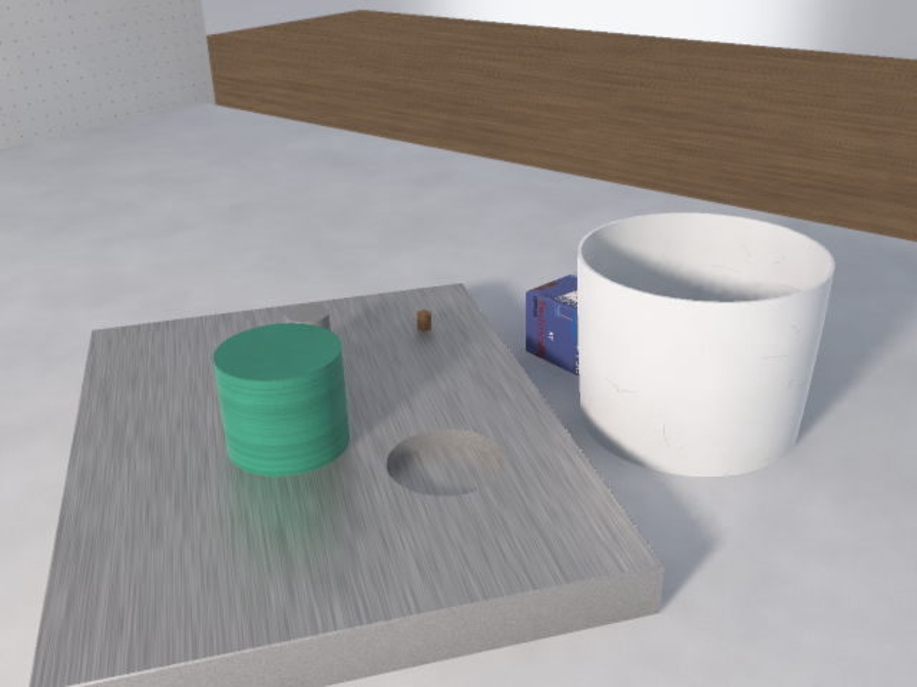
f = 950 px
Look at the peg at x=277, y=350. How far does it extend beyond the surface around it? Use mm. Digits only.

35

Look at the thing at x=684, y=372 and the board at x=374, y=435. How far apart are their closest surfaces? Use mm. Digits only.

16

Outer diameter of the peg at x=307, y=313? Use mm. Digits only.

17

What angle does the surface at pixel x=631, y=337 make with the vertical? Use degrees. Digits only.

2

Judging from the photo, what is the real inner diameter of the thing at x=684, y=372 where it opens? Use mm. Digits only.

86

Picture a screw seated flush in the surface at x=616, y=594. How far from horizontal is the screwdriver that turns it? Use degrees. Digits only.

0

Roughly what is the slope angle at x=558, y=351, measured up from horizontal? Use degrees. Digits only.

90

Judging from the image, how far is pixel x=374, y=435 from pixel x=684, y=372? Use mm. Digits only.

106

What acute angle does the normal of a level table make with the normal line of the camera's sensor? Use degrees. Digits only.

63

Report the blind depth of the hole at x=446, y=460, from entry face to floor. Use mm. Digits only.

6

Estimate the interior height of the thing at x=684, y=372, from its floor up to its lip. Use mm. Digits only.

61

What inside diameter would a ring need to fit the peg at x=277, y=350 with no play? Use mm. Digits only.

41

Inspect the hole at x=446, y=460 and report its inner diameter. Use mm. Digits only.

39

